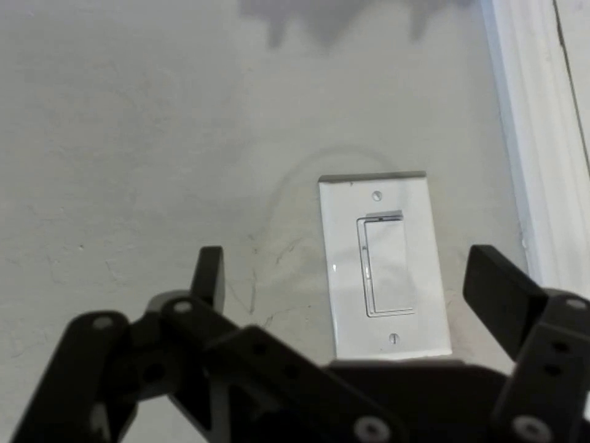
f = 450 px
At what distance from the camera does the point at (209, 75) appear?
From the lens, the point at (209, 75) is about 31.7 cm away.
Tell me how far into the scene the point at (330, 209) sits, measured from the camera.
Relative to the camera, the point at (330, 209) sits at a depth of 31.2 cm.
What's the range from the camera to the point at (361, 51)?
The point at (361, 51) has a depth from the camera of 33.6 cm.
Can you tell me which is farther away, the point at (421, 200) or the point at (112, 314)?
Of the point at (421, 200) and the point at (112, 314), the more distant from the viewpoint is the point at (421, 200).
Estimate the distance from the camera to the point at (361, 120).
From the lens, the point at (361, 120) is about 32.7 cm away.
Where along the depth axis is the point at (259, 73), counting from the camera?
The point at (259, 73) is at a depth of 32.2 cm.
